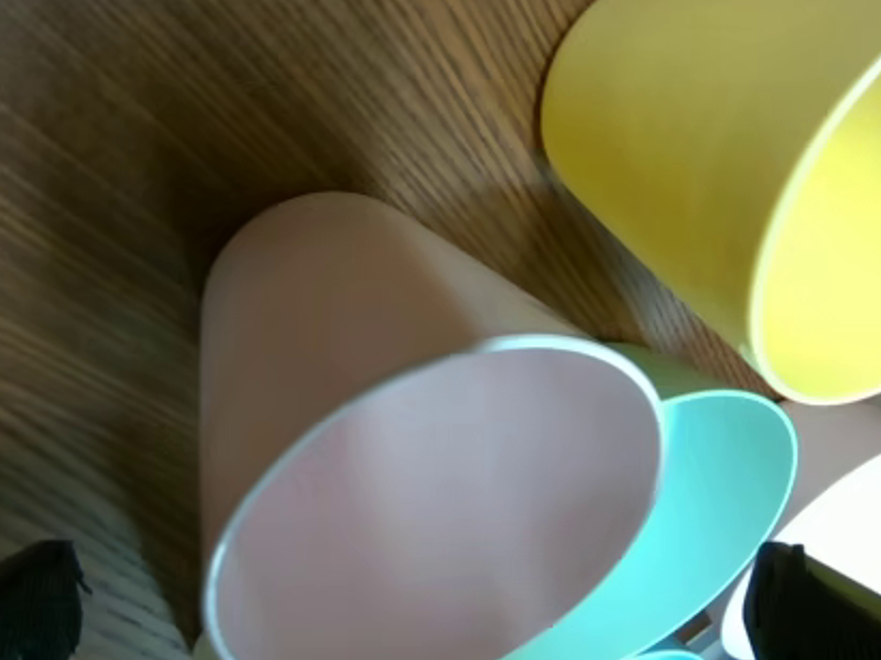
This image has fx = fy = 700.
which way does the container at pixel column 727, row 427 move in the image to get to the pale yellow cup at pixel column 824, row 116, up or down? up
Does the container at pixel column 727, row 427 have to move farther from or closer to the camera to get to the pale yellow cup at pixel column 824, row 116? closer
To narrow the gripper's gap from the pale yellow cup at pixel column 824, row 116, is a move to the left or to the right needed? right
